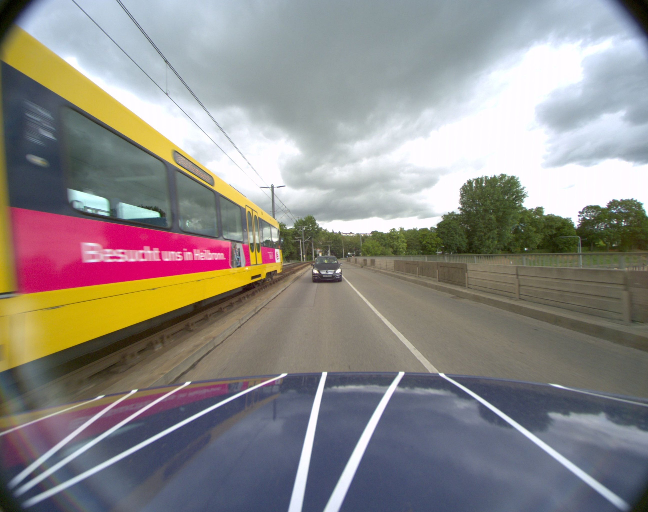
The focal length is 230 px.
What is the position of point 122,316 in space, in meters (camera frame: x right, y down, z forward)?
(-2.51, 0.71, 2.81)

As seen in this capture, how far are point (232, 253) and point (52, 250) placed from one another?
4189 mm

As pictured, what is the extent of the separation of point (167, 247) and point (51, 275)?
63.9 inches

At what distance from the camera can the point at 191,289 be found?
4.25m

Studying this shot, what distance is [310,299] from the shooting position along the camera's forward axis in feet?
29.2

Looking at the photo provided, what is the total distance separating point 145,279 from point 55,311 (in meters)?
1.12

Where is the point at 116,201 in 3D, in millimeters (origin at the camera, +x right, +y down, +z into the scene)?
(-5047, -1375, 5509)

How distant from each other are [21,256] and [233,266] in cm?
427

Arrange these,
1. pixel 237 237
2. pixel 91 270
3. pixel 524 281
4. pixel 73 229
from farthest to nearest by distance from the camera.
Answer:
pixel 237 237
pixel 524 281
pixel 91 270
pixel 73 229

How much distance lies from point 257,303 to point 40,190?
233 inches

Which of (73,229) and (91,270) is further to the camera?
(91,270)

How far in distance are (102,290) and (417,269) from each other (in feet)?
40.7

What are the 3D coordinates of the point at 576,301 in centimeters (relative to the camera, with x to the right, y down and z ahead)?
(501, 85, 453)

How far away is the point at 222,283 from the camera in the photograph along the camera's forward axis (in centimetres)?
555

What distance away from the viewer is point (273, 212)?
83.3ft

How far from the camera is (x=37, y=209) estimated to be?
2.05 m

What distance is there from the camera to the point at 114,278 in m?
2.72

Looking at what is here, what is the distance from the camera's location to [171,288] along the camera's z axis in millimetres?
3704

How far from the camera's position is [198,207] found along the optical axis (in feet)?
25.3

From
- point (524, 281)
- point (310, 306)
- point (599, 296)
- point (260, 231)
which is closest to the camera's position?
point (599, 296)

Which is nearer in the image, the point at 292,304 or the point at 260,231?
the point at 292,304

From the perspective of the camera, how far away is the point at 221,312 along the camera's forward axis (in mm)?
6528
